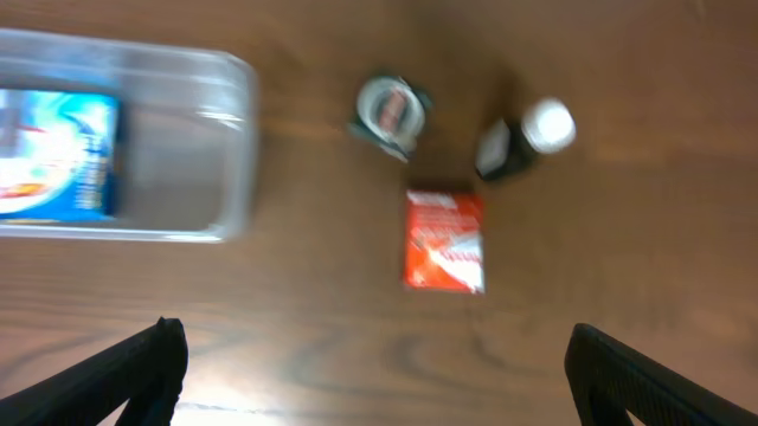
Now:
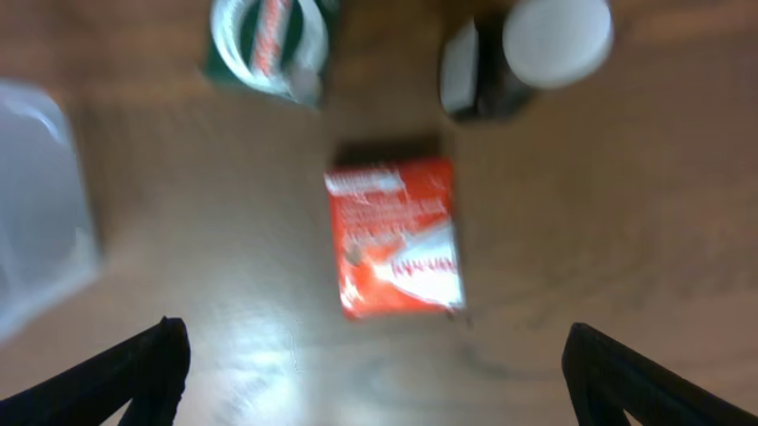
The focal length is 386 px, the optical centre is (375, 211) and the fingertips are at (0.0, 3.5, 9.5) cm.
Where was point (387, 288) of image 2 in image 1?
[436, 267]
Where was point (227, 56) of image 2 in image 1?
[367, 118]
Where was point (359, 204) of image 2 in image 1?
[427, 211]
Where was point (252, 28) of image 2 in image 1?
[382, 106]
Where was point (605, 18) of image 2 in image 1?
[572, 124]
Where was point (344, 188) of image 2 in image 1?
[419, 200]
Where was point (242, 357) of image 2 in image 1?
[321, 316]
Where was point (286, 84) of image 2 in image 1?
[396, 138]
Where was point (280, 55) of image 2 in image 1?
[396, 123]
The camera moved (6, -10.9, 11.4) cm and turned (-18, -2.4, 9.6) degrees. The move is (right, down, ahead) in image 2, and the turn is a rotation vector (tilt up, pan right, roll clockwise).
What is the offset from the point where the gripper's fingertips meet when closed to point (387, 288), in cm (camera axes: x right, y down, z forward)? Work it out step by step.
Match in image 1: (436, 267)
Lens distortion: small
Without the rotation = (436, 267) rotated by (18, 2.4, -9.6) degrees = (452, 133)
Shift in y = 133 - 288 = -155 px
Pixels from centre = 133 - 211 = -78 px
Depth = (focal length * move down - pixels from centre * move ahead) / shift = (386 * (-10.9) - (-78) * 11.4) / (-155) = (-4207.4 - (-889.2)) / (-155) = -3318.2 / (-155) = 21.4 cm
Right of the camera = (x - centre x) * depth / focal length = (387 - 375) * 21.4 / 386 = 0.7 cm
Down from the camera = (y - centre y) * depth / focal length = (288 - 211) * 21.4 / 386 = 4.3 cm
From the fingertips = (right, down, depth) - fingertips = (0.7, 4.3, 21.4) - (0.0, 3.5, 9.5) = (0.7, 0.8, 11.9) cm
Between the fingers? no
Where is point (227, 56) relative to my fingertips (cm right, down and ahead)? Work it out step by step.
Match in image 1: (367, 118)
Lens distortion: small
Without the rotation = (367, 118) rotated by (18, 2.4, -9.6) degrees = (355, -23)
Shift in x = 355 - 227 = 128 px
Pixels from centre = 355 - 375 = -20 px
Depth = (focal length * move right - pixels from centre * move ahead) / shift = (386 * 6 - (-20) * 11.4) / 128 = (2316 - (-228)) / 128 = 2544 / 128 = 19.9 cm
Right of the camera = (x - centre x) * depth / focal length = (227 - 375) * 19.9 / 386 = -7.6 cm
Down from the camera = (y - centre y) * depth / focal length = (56 - 211) * 19.9 / 386 = -8.0 cm
From the fingertips = (right, down, depth) - fingertips = (-7.6, -8.0, 19.9) - (0.0, 3.5, 9.5) = (-7.6, -11.5, 10.4) cm
Between the fingers? no
